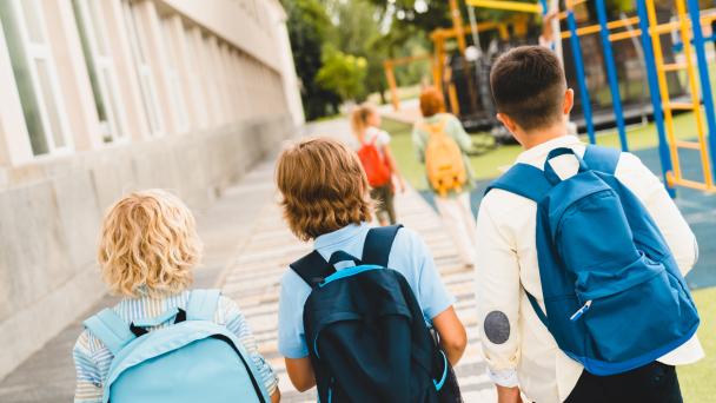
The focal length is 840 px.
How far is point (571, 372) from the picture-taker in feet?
7.18

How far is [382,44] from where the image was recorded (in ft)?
112

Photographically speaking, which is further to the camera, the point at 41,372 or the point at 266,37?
the point at 266,37

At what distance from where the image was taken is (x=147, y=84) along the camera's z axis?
1368 cm

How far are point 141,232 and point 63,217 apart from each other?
17.8 feet

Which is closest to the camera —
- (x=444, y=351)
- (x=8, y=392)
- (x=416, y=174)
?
(x=444, y=351)

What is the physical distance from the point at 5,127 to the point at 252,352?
5184 mm

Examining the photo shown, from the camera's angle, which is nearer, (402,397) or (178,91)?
(402,397)

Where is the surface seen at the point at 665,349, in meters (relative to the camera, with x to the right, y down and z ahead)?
(0.75, 0.36, 2.05)

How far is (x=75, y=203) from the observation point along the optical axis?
307 inches

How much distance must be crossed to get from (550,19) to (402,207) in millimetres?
3271

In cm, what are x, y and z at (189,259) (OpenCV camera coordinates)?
(-48, 17, 239)

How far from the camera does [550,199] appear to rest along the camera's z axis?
208 centimetres

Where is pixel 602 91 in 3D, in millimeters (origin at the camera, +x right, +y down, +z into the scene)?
(5372, -2421, 18531)

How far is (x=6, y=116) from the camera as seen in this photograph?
22.5ft

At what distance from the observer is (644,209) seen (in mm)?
2121

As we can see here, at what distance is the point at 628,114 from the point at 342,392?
1660 centimetres

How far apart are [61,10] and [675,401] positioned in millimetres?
8314

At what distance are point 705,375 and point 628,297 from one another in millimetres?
2201

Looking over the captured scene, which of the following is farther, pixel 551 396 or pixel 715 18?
pixel 715 18

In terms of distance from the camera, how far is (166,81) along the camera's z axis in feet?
48.0

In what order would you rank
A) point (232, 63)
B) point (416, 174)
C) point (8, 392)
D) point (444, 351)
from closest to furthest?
point (444, 351) → point (8, 392) → point (416, 174) → point (232, 63)

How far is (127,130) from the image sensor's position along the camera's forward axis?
37.1 ft
